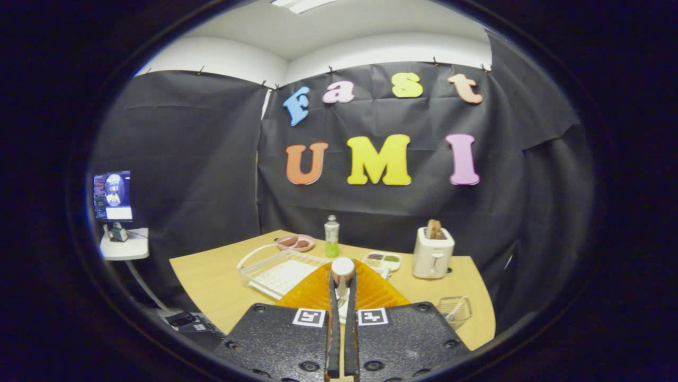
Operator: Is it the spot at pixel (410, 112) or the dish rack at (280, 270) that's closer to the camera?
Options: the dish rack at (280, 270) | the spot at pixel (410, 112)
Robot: the dish rack at (280, 270)
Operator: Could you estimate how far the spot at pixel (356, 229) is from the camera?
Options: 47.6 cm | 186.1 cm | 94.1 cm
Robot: 94.1 cm
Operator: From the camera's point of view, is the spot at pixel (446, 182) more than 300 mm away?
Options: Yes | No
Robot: Yes
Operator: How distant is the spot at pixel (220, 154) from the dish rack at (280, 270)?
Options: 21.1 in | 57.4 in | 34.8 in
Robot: 34.8 in
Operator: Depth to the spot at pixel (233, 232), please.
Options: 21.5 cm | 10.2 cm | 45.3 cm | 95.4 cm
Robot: 95.4 cm
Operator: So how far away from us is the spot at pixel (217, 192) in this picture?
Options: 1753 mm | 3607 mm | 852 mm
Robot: 852 mm
